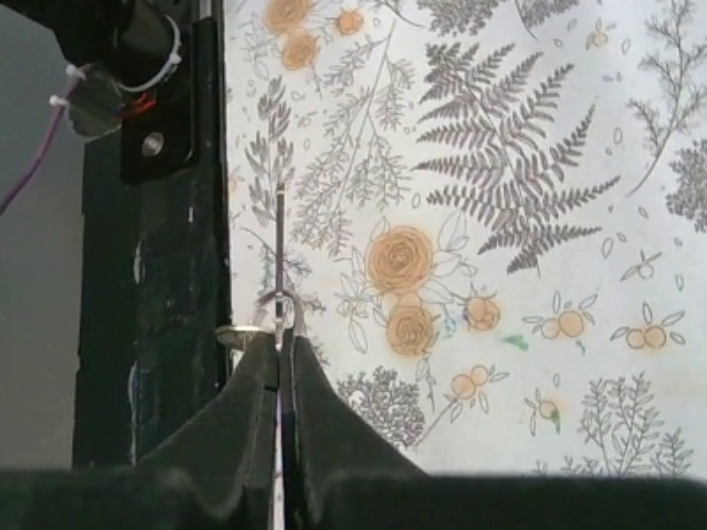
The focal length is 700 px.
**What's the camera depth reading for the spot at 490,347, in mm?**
About 359 millimetres

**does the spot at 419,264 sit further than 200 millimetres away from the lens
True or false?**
True

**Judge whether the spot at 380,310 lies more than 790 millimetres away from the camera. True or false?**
False

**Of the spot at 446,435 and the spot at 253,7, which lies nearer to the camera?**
The spot at 446,435

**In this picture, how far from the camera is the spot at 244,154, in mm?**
About 468 millimetres

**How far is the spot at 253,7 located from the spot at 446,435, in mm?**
About 337 millimetres

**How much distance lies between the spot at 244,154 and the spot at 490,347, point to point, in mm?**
About 214 millimetres

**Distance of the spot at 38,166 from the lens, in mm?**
About 566 millimetres

